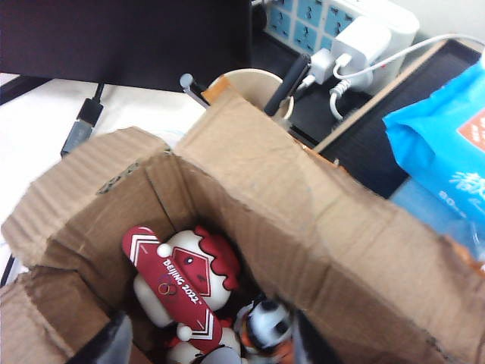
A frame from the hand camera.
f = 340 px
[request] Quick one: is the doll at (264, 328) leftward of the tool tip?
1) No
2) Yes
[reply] 1) No
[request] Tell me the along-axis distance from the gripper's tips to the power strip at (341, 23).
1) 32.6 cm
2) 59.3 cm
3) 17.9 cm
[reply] 1) 32.6 cm
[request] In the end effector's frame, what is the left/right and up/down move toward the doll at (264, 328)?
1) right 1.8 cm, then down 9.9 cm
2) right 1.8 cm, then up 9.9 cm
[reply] 1) right 1.8 cm, then down 9.9 cm
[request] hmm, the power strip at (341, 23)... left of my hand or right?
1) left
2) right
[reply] 2) right
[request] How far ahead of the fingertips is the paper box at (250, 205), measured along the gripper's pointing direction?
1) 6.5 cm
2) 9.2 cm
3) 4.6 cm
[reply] 2) 9.2 cm
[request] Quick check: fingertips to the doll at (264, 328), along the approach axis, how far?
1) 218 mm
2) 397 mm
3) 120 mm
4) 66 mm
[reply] 4) 66 mm
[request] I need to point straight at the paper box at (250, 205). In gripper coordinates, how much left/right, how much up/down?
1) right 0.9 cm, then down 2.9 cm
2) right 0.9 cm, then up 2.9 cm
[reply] 1) right 0.9 cm, then down 2.9 cm
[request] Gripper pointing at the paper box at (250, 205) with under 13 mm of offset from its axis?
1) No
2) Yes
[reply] 1) No
